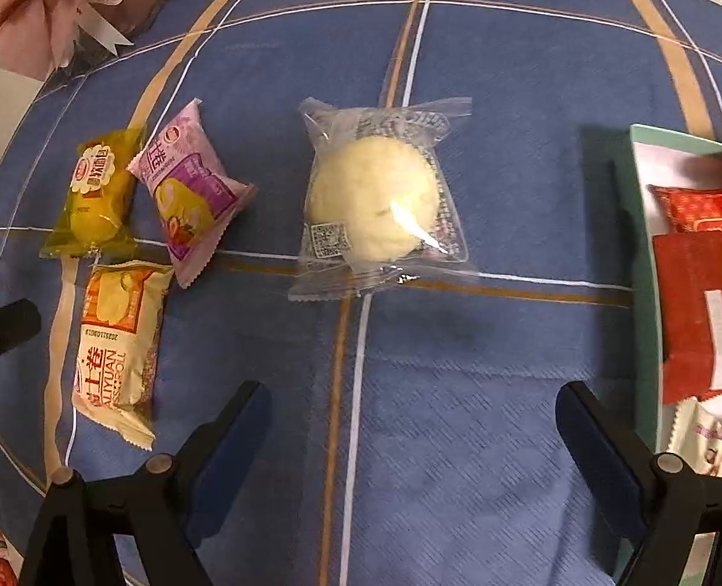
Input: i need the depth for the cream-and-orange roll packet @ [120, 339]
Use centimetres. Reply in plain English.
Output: The cream-and-orange roll packet @ [120, 339] sits 16.4 cm from the camera.
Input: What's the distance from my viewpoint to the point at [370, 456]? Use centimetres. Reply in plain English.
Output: The point at [370, 456] lies at roughly 15.6 cm from the camera.
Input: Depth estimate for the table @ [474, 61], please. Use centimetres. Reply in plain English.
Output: The camera's distance to the table @ [474, 61] comes out to 20.3 cm.
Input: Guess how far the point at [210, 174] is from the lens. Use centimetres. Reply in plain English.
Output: The point at [210, 174] sits 18.0 cm from the camera.
